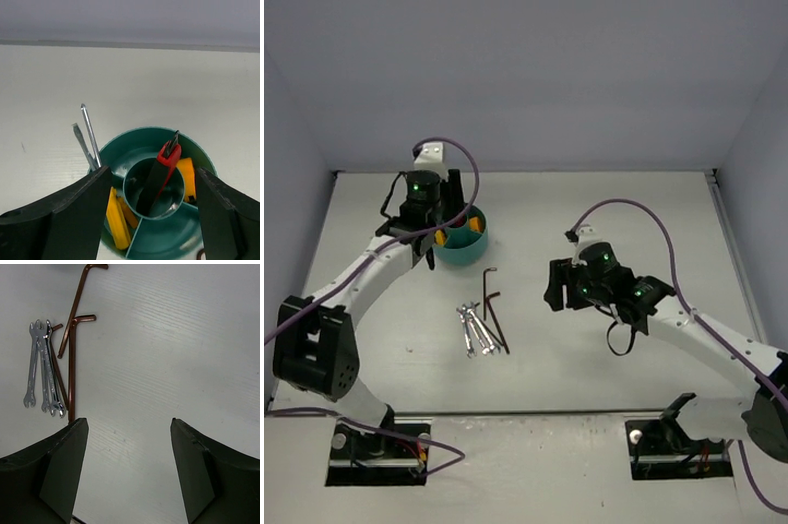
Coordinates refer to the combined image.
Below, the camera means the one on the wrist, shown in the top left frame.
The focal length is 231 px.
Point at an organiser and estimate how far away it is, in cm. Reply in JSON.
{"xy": [164, 235], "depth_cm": 29.3}
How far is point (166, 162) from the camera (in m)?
0.21
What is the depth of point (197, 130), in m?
0.38
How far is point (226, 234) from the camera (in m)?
0.08
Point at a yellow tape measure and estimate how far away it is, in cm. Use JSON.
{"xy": [187, 177], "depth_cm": 26.9}
